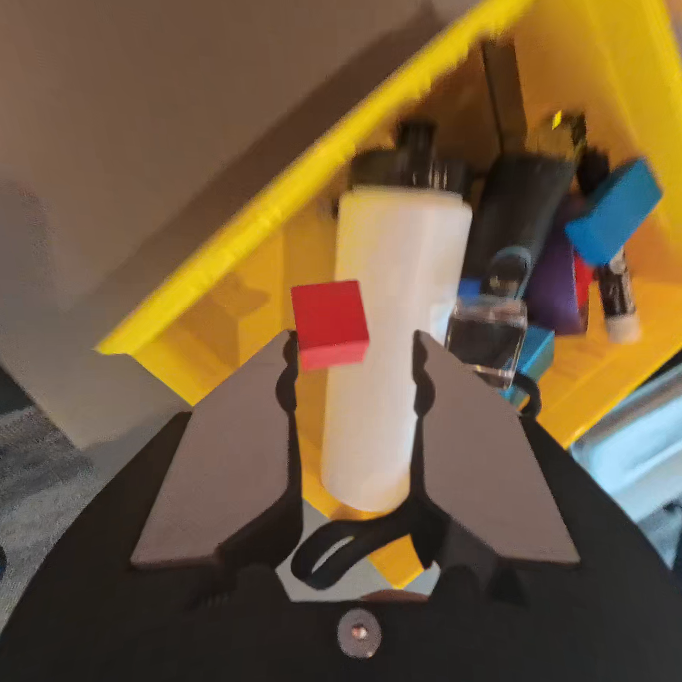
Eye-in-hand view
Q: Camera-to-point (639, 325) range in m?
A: Close to 0.235 m.
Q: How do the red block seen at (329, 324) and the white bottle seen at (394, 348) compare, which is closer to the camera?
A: The red block, it seems.
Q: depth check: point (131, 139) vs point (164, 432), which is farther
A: That's point (131, 139).
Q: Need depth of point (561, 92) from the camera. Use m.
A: Around 0.230 m.
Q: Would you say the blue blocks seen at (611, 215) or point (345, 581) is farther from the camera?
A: Looks like point (345, 581).
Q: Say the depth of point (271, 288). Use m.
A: The depth is 0.264 m.
